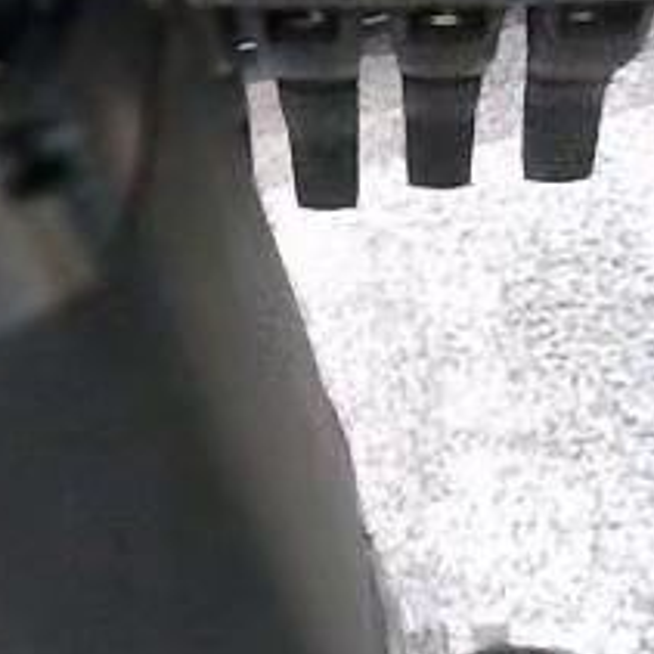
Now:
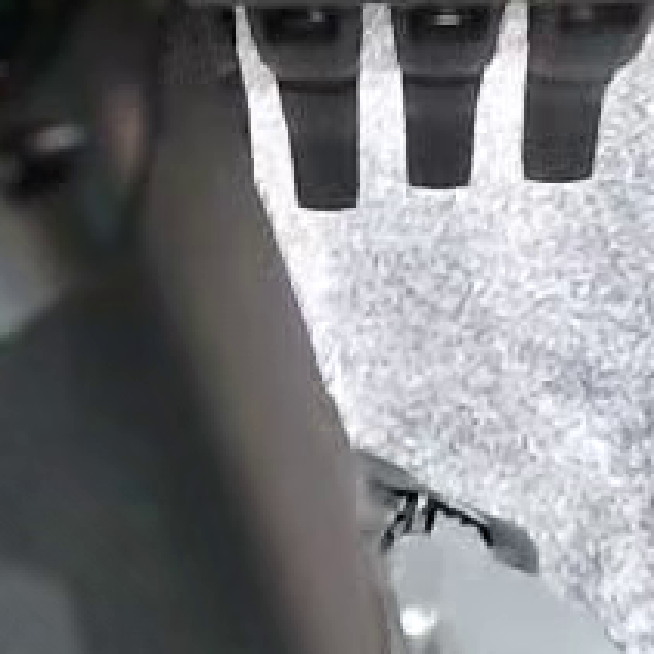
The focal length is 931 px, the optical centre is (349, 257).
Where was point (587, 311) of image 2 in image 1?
out of view
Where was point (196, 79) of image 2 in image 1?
on the gripper
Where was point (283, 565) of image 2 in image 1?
on the gripper
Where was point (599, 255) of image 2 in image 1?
out of view
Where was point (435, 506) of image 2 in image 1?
out of view
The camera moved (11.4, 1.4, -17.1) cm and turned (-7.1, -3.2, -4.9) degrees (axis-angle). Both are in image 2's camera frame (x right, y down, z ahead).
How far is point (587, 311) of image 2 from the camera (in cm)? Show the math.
Match in image 1: out of view, so can't triangulate
Depth ≈ 60.4 cm
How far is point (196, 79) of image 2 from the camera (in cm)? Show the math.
Match in image 1: it moves with the camera, so can't triangulate
Depth ≈ 6.8 cm
